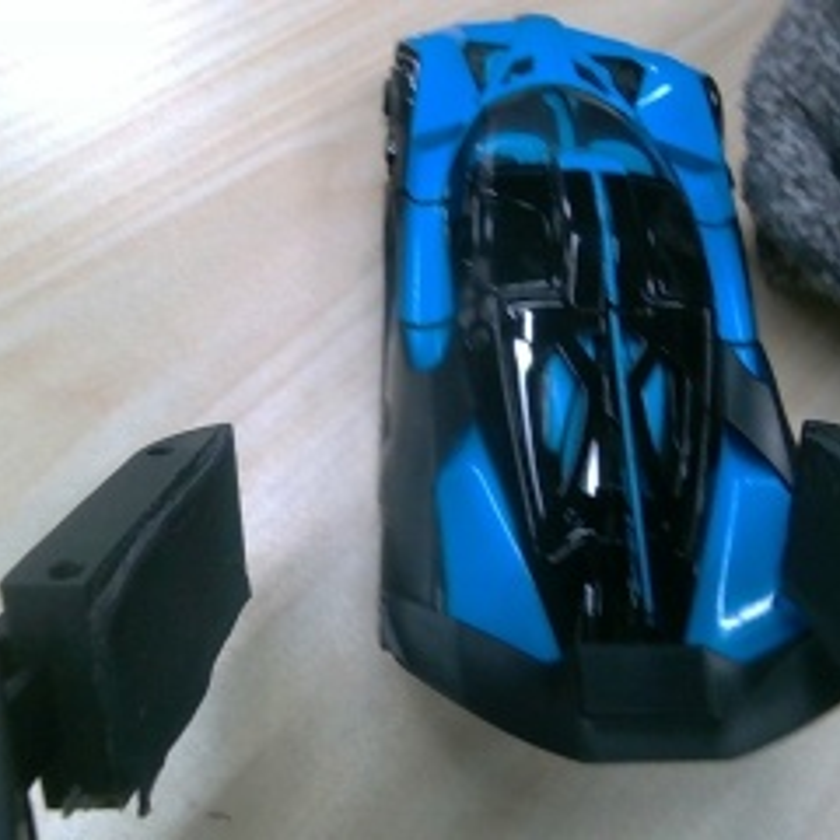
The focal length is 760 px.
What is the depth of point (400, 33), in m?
0.183
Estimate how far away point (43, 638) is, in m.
0.061
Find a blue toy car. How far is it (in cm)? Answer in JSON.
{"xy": [586, 610], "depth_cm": 10.3}
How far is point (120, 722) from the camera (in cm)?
6.3
